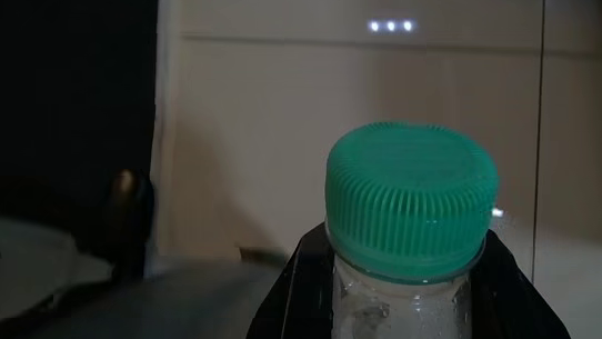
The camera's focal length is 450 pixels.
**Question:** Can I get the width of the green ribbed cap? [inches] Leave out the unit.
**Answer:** 1.0

